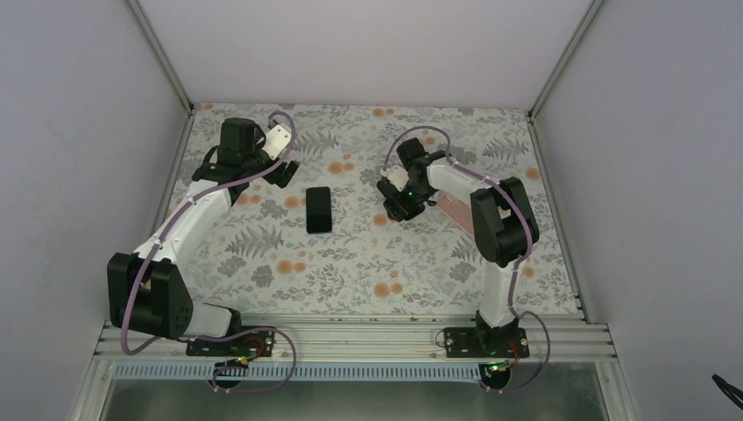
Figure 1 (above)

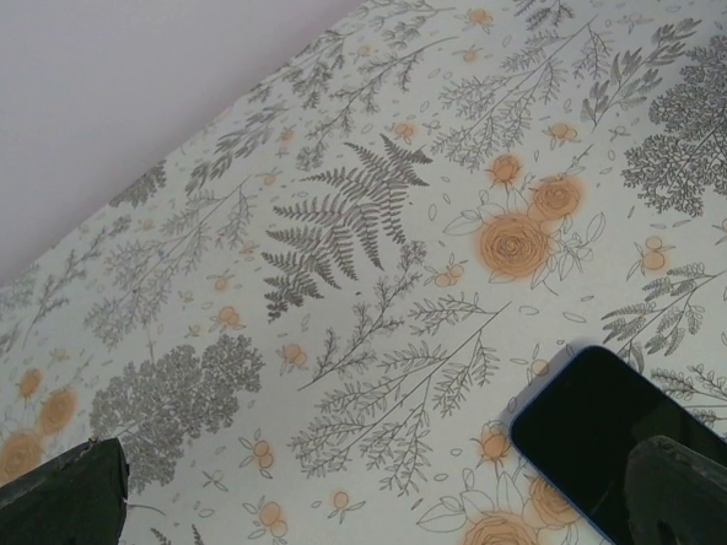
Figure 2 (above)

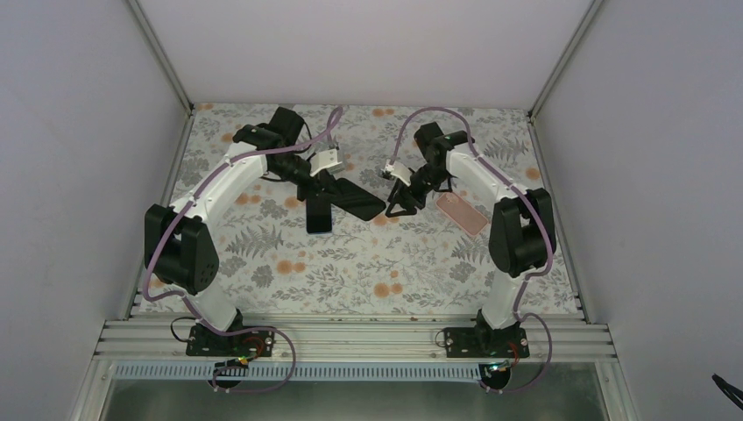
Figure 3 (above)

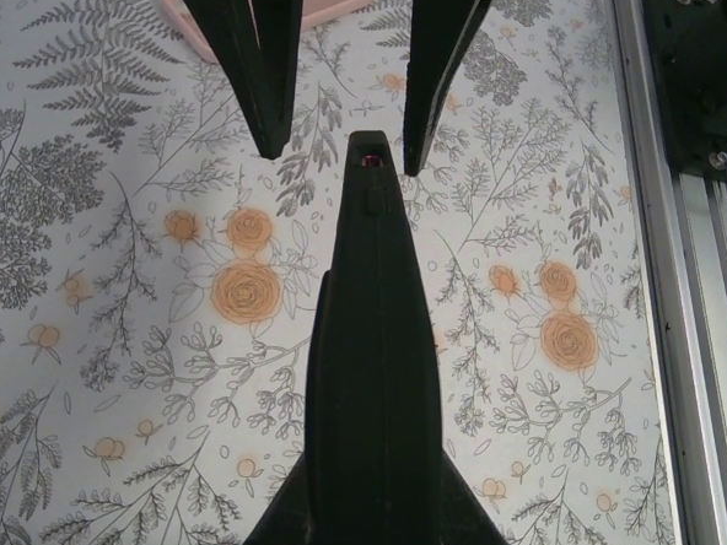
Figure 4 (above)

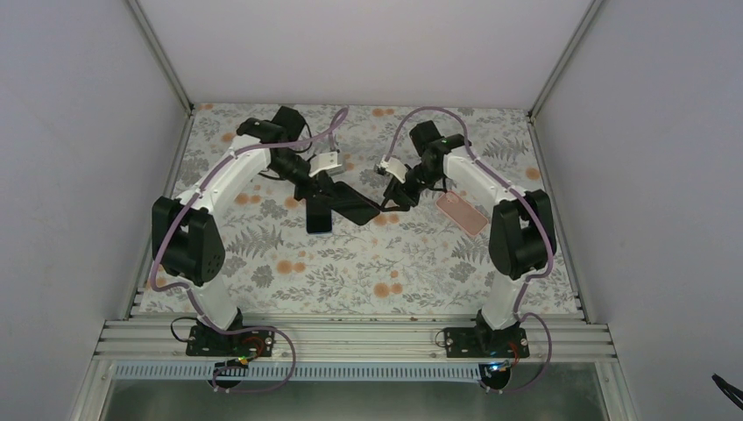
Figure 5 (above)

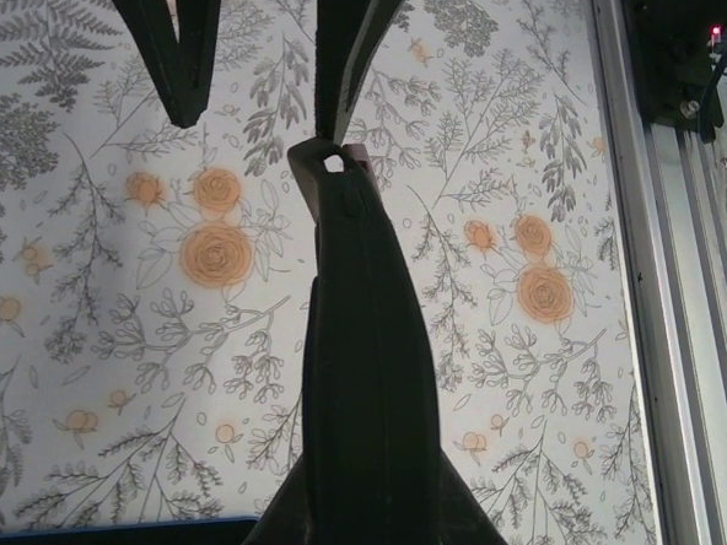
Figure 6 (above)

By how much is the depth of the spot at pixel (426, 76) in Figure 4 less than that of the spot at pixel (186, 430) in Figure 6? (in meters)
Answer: 0.10
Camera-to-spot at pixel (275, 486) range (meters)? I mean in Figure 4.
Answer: 0.27
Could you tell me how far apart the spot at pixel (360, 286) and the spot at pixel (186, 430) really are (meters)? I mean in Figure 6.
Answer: 0.22
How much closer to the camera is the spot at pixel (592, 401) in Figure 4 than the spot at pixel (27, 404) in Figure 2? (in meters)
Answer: 0.06
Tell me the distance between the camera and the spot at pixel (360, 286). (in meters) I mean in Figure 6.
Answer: 0.07
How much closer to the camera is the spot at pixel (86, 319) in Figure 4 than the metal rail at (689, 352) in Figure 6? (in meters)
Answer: 0.07
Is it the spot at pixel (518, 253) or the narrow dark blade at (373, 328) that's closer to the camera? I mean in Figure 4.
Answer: narrow dark blade at (373, 328)
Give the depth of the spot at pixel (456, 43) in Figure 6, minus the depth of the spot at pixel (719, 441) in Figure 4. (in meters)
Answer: 0.06
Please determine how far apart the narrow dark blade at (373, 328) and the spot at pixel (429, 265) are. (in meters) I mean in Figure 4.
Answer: 0.27
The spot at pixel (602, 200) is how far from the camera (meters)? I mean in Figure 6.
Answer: 0.38
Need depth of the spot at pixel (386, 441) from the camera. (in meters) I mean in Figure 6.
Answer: 0.06
